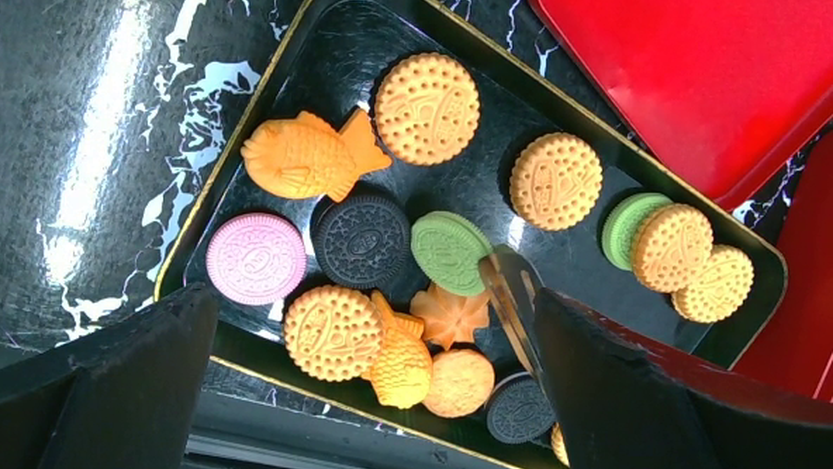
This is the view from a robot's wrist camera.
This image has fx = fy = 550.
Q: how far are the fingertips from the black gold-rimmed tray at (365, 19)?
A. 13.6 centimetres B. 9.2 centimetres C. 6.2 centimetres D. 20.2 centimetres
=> A. 13.6 centimetres
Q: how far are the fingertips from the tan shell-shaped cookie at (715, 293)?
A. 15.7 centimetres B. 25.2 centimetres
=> B. 25.2 centimetres
